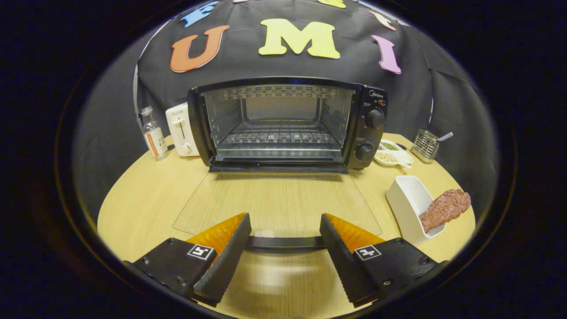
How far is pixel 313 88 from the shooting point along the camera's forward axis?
0.813ft

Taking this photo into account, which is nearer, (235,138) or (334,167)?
(334,167)

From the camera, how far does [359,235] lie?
9.4 centimetres

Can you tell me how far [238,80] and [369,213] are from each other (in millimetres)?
309

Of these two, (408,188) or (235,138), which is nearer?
(408,188)

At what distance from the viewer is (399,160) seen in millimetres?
309

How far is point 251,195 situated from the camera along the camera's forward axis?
233mm

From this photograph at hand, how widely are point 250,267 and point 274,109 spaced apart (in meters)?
0.425

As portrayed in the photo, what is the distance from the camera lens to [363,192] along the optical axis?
23.9 centimetres

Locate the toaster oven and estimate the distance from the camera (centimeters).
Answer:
[285,124], 40.5 centimeters

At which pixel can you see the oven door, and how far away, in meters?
[277, 204], 0.219 meters

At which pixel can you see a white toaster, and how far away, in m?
(181, 128), 0.272 m

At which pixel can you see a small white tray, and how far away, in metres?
(394, 156), 0.327 metres

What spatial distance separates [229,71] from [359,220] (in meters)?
0.678

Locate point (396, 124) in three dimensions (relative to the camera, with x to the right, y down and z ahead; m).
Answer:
(0.610, -0.264, 0.613)

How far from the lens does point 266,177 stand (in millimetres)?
273

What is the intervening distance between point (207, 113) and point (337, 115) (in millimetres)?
252

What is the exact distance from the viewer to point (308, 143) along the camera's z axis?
1.032 ft

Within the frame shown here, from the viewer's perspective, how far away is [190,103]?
0.180 m

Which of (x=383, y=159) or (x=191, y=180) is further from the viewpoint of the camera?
(x=383, y=159)

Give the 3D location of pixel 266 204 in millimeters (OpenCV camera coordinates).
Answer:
(-34, 70, 219)

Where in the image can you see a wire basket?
(425,145)

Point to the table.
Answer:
(146, 199)
